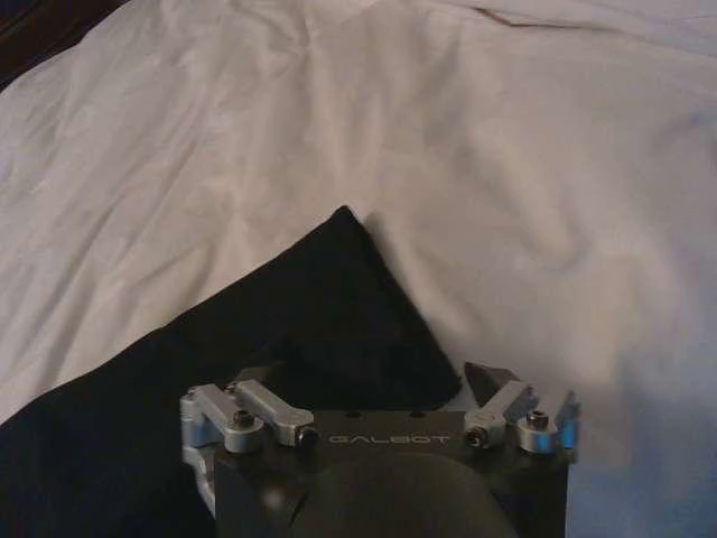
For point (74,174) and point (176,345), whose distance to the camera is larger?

My answer is point (74,174).

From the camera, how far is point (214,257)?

Somewhere near 0.399 meters.

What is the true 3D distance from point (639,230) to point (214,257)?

My estimate is 0.325 meters.

